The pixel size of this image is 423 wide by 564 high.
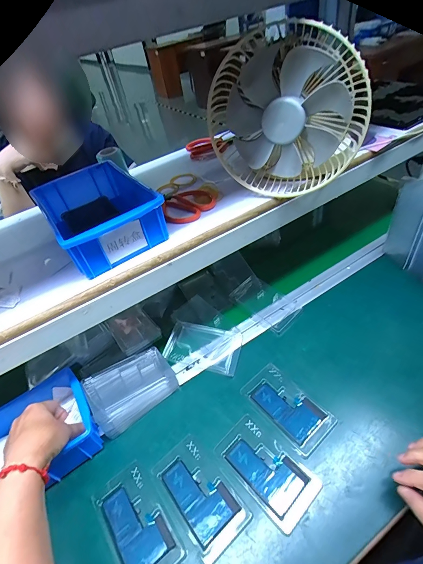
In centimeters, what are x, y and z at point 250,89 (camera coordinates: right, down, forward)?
(4.9, -24.0, 37.5)

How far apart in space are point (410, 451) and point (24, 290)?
0.50 meters

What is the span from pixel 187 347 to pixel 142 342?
0.09m

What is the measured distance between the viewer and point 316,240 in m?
1.04

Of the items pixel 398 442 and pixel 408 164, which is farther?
pixel 408 164

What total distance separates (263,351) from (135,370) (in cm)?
21.6

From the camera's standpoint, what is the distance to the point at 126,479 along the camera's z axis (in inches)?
16.33

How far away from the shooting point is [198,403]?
1.573ft

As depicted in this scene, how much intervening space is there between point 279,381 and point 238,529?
0.20 meters

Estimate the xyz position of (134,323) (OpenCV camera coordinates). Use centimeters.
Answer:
(-14.8, 8.0, 57.8)

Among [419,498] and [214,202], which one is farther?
[214,202]

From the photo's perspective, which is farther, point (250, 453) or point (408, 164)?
point (408, 164)

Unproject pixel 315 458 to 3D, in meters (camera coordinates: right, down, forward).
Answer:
(0.138, 0.235, 0.402)

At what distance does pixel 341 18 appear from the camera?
71.1 cm

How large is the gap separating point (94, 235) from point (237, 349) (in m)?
0.31

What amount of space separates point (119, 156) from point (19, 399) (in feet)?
1.44

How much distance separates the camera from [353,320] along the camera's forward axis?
21.93 inches

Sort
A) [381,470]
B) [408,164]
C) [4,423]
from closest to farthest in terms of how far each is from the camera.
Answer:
[381,470] < [4,423] < [408,164]

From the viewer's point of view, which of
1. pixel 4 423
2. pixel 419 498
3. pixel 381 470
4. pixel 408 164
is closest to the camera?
pixel 419 498

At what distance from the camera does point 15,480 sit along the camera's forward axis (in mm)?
315

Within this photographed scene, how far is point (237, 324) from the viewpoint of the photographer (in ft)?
1.87

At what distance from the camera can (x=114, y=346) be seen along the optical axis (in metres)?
0.55

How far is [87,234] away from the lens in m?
0.35
